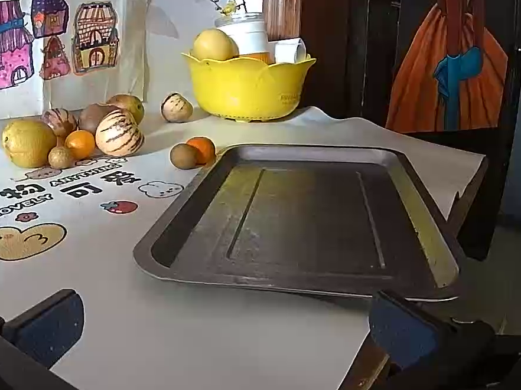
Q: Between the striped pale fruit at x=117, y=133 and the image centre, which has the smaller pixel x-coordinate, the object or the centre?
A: the object
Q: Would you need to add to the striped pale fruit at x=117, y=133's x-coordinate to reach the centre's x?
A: yes
